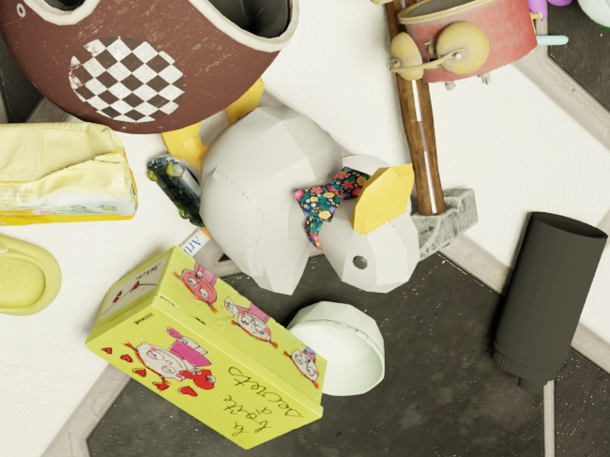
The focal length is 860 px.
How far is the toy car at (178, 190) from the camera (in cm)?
85.5
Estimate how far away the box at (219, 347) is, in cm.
86.7
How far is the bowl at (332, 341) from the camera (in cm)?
92.9
